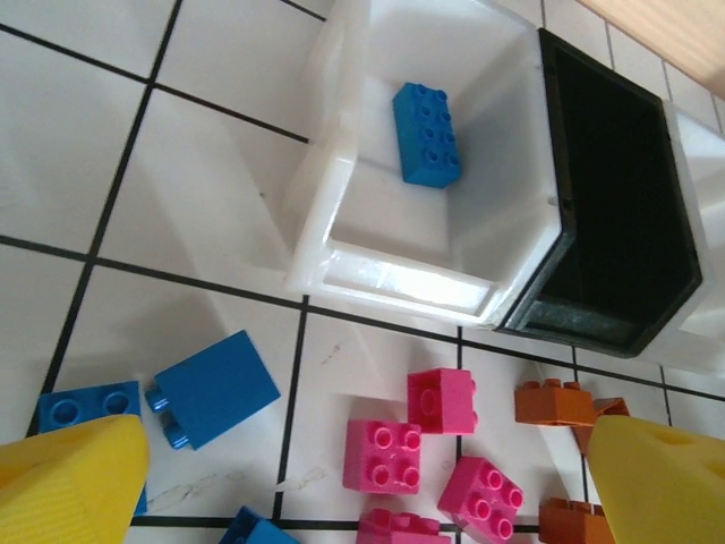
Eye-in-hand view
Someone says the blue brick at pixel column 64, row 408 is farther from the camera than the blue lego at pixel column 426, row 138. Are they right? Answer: no
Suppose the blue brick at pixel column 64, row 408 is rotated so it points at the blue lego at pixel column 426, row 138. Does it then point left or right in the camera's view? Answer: right
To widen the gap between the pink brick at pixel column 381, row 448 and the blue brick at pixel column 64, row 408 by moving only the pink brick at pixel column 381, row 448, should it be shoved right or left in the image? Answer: right
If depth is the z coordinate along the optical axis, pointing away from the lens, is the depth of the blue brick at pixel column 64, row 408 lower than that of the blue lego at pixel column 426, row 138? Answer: yes
